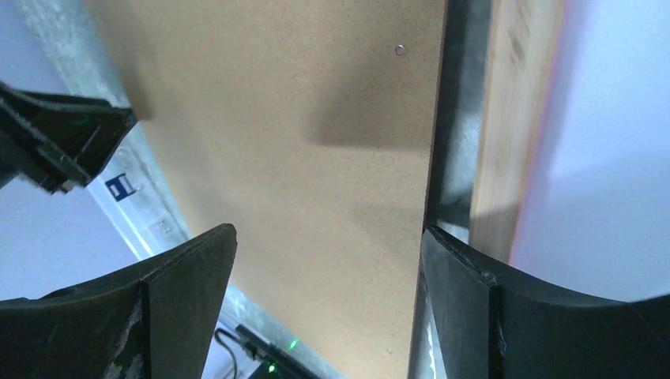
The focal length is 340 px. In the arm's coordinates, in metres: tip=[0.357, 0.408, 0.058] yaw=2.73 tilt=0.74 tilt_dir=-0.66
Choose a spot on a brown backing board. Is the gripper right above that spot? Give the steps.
Brown backing board: at (526, 20)
Spot straight below the gripper: (373, 194)
Gap right in the picture ≈ 0.046 m
Gap up in the picture ≈ 0.088 m
Picture right, in the arm's axes = (cos(yaw), sin(yaw)) = (cos(2.73), sin(2.73)) = (-0.916, 0.400)
Picture up, in the arm's axes = (-sin(yaw), cos(yaw)) = (-0.400, -0.916)
Move = gap right × picture right + gap up × picture up = 0.046 × (-0.916, 0.400) + 0.088 × (-0.400, -0.916) = (-0.077, -0.062) m
New position = tip + move = (0.357, 0.408) + (-0.077, -0.062) = (0.280, 0.346) m
Distance to move = √((-0.077)² + (-0.062)²) = 0.099 m
Lined up (within 0.02 m)? 0.099 ≥ 0.02, so no
